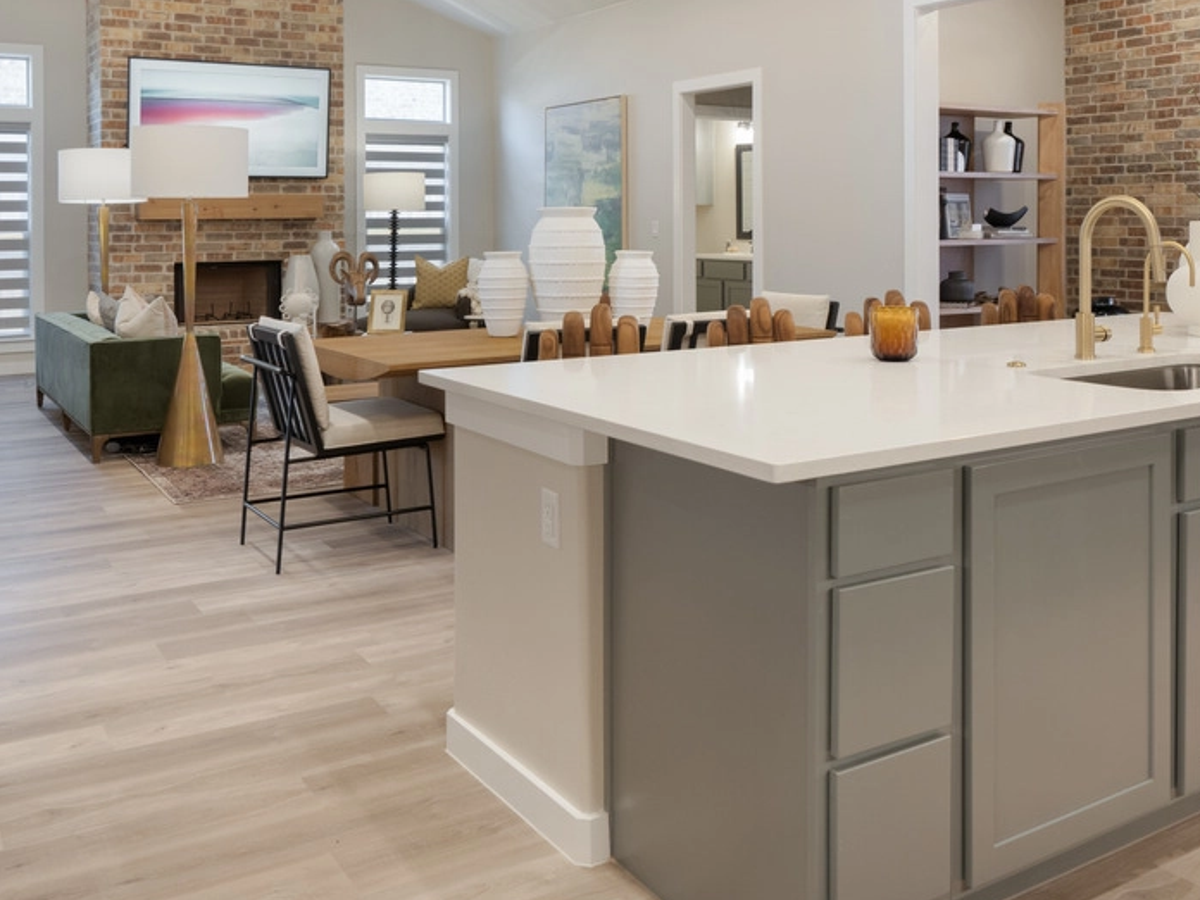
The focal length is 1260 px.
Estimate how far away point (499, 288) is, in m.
4.365
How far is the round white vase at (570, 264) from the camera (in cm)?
409.0
